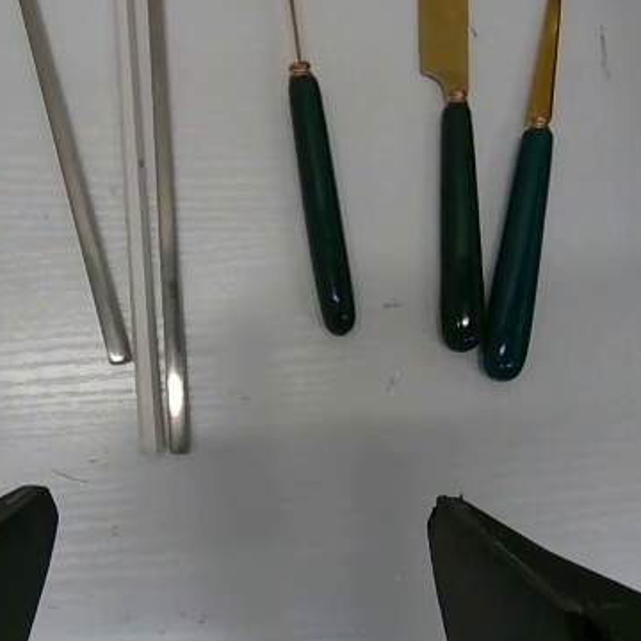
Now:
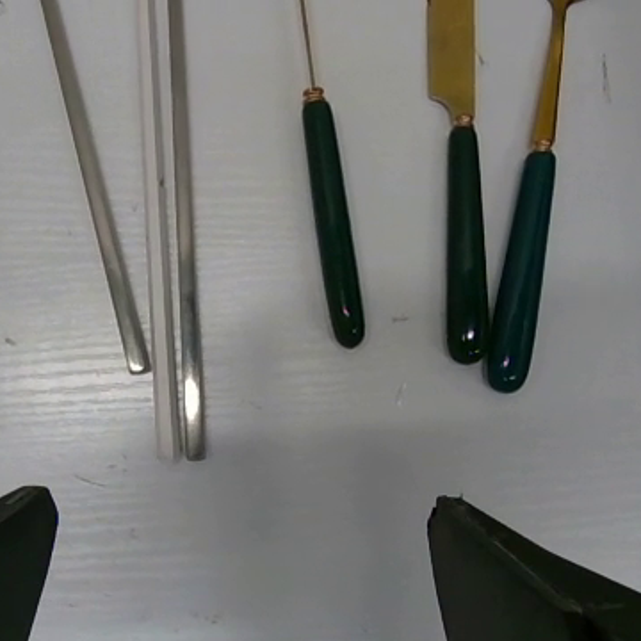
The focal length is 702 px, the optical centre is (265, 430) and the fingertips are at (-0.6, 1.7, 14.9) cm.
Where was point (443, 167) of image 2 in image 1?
[436, 146]
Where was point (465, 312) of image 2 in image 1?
[460, 297]
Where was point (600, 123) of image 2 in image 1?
[599, 100]
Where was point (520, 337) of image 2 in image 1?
[517, 323]
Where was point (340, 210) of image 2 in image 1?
[329, 191]
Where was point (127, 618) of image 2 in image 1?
[111, 619]
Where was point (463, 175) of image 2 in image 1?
[457, 154]
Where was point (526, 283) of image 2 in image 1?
[522, 268]
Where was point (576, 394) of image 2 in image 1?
[575, 382]
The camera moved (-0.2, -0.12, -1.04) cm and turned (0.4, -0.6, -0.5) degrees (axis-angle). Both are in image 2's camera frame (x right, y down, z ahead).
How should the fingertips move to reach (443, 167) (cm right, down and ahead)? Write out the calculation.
Same point in image 1: (436, 146)
Lens distortion: small
Corrected for the turn = (436, 146) rotated by (-0.4, 0.6, 0.5) degrees = (446, 152)
Disparity in y = 152 − 167 = -15 px
Pixels from centre = 152 − 430 = -278 px
Depth = (focal length × move down − pixels from centre × move ahead) ÷ disparity = (702 × (-0.12) − (-278) × (-1.04)) ÷ (-15) = (-84.24 − 289.12) ÷ (-15) = -373.36 ÷ (-15) = 24.9 cm
Right of the camera = (x − centre x) × depth ÷ focal length = (443 − 265) × 24.9 ÷ 702 = 6.3 cm
Down from the camera = (y − centre y) × depth ÷ focal length = (167 − 430) × 24.9 ÷ 702 = -9.3 cm
From the fingertips = (right, down, depth) − fingertips = (6.3, -9.3, 24.9) − (-0.6, 1.7, 14.9) = (6.9, -11.0, 10.0) cm
Between the fingers? no
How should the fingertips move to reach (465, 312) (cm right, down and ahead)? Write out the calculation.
Same point in image 1: (460, 297)
Lens distortion: small
Corrected for the turn = (460, 297) rotated by (-0.4, 0.6, 0.5) degrees = (469, 303)
Disparity in y = 303 − 312 = -9 px, too small to triangulate
Depth ≈ 24.3 cm
Right of the camera = (x − centre x) × depth ÷ focal length = (465 − 265) × 24.3 ÷ 702 = 6.9 cm
Down from the camera = (y − centre y) × depth ÷ focal length = (312 − 430) × 24.3 ÷ 702 = -4.1 cm
From the fingertips = (right, down, depth) − fingertips = (6.9, -4.1, 24.3) − (-0.6, 1.7, 14.9) = (7.5, -5.8, 9.4) cm
Between the fingers? no
